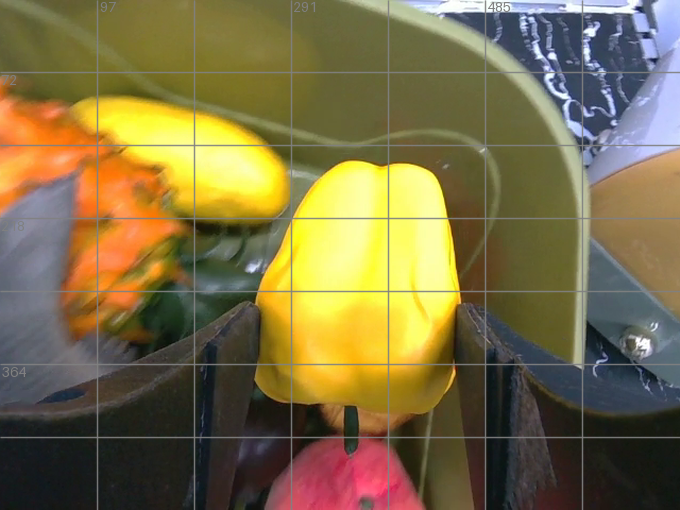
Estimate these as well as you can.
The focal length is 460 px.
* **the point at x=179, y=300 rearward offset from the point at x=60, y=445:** 5.6 in
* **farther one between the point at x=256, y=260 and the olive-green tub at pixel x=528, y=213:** the point at x=256, y=260
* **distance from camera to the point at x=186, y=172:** 8.9 in
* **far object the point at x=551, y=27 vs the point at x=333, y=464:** the point at x=551, y=27
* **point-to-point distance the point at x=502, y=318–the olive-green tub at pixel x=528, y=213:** 2.1 in
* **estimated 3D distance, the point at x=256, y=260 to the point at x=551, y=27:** 13.7 in
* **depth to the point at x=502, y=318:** 8.5 in
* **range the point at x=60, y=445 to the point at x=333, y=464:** 7.3 in
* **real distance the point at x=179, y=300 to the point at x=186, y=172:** 2.5 in
